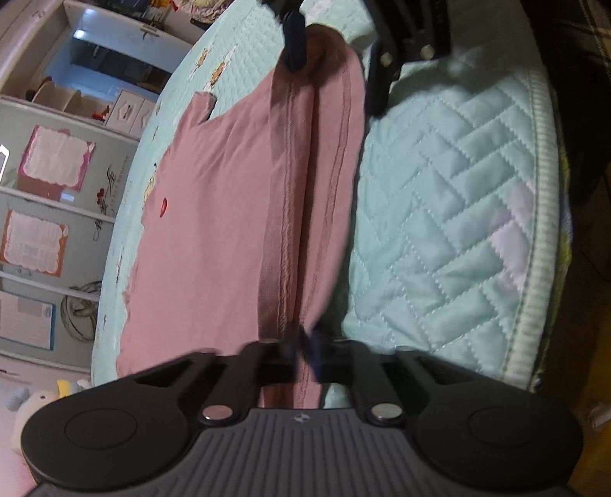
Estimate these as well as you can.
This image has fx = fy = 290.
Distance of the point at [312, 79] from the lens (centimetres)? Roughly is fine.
It's roughly 22 cm from the lens.
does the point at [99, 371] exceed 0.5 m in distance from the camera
yes
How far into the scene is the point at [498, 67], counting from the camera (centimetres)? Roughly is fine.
Somewhere near 11 cm.
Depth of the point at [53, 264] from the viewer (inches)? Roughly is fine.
Close to 66 in.
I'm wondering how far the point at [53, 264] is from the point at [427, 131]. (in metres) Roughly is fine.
Just about 2.64 m.
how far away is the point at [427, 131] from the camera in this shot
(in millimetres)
I'd say 137 mm.
